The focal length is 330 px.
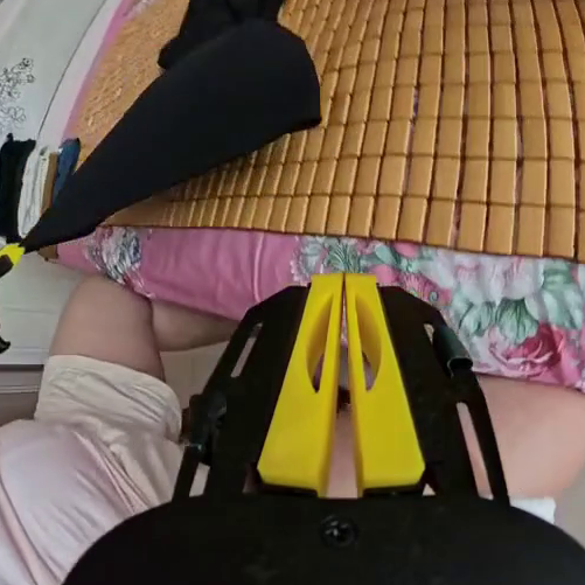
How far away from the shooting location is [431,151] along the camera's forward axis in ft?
0.872

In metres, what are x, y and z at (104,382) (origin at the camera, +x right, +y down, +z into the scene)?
(-0.278, 0.132, 0.437)

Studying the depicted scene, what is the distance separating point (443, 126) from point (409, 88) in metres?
0.063

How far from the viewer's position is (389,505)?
4.8cm

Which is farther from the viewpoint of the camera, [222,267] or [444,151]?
[222,267]

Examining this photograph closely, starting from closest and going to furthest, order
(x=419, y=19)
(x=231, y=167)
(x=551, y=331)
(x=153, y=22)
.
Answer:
(x=551, y=331), (x=419, y=19), (x=231, y=167), (x=153, y=22)

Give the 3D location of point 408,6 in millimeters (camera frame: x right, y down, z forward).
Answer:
(128, -348, 288)

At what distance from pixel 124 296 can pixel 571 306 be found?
69.5 cm

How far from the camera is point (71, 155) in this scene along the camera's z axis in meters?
0.888

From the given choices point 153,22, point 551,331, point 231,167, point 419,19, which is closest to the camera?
point 551,331

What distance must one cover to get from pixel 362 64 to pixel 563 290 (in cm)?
32.0

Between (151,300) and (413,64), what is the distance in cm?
63.1

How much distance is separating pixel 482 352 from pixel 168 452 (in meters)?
0.370

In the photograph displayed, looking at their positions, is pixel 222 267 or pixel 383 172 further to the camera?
pixel 222 267

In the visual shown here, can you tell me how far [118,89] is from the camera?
79.3cm

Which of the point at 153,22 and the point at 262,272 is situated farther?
the point at 153,22

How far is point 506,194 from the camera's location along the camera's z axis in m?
0.224

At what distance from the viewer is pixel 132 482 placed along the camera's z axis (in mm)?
304

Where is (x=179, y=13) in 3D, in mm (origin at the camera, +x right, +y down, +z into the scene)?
(-335, -733, 667)

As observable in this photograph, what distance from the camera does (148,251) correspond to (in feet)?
1.754

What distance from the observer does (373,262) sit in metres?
0.296

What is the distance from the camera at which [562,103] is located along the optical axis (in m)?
0.193

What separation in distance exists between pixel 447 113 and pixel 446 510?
0.320 m
